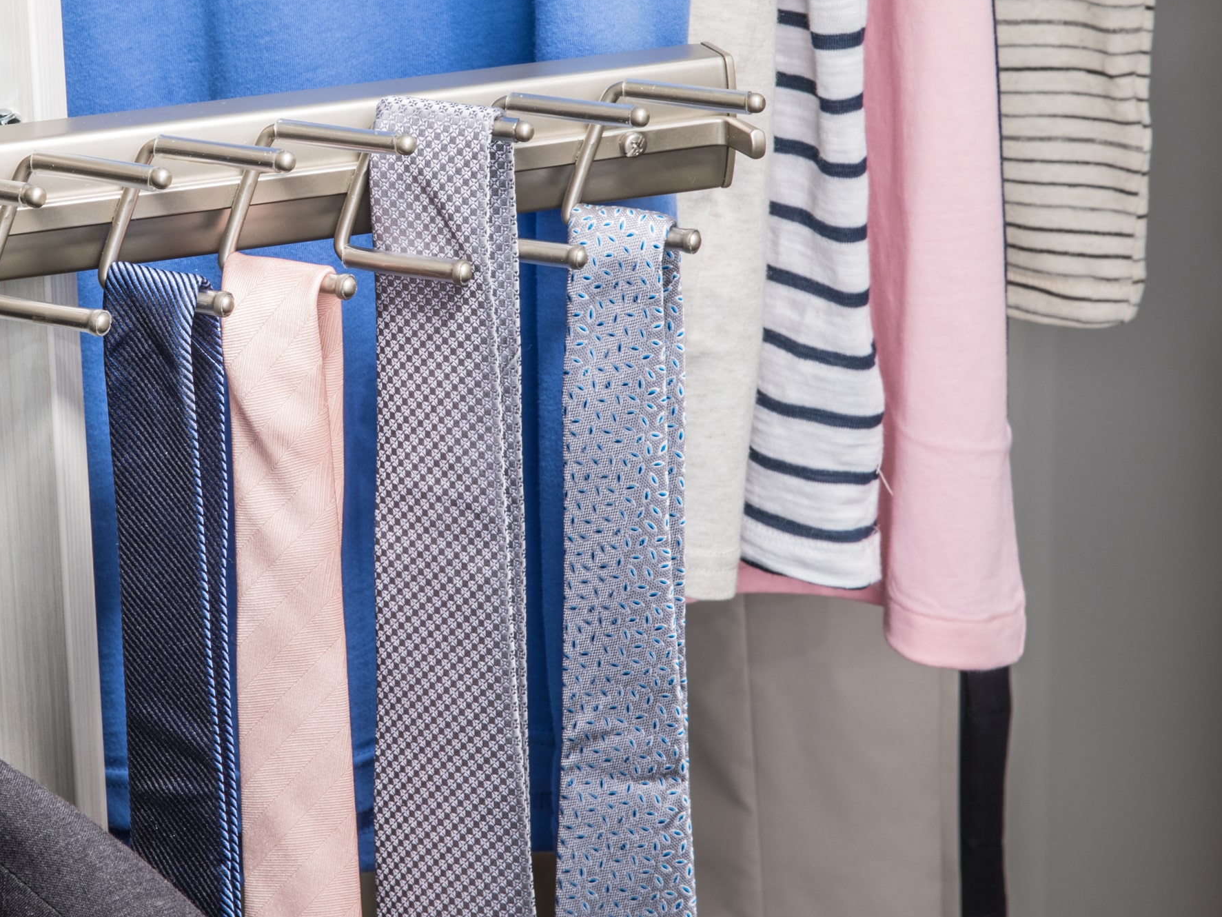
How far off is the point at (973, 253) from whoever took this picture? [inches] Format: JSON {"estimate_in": 45.7}
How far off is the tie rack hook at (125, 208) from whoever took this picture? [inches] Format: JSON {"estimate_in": 35.6}
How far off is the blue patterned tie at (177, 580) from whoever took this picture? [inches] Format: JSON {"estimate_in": 37.0}
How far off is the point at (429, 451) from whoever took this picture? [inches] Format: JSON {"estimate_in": 37.1}
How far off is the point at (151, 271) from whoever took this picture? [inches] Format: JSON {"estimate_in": 36.1}
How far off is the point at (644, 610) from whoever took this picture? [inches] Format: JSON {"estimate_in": 37.5}
